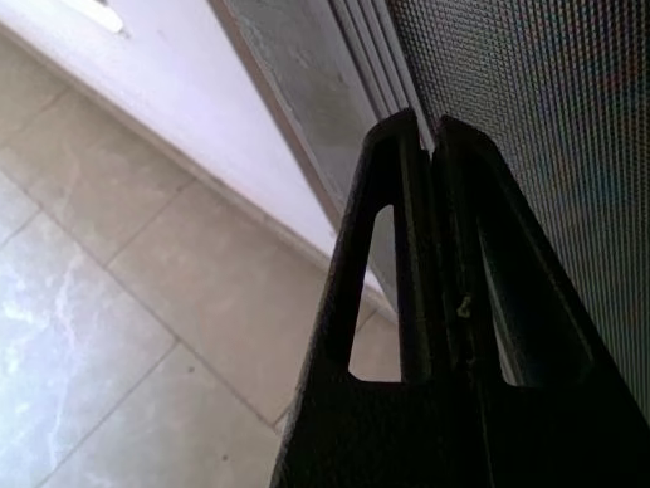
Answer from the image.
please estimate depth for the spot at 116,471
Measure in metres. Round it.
Approximately 1.56 metres.
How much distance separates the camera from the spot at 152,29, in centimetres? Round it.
Approximately 123 centimetres.
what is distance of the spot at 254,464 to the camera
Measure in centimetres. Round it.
Approximately 147 centimetres.
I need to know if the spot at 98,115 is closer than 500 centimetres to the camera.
Yes.
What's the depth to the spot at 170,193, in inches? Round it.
Approximately 73 inches.
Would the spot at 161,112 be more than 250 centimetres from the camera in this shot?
No.
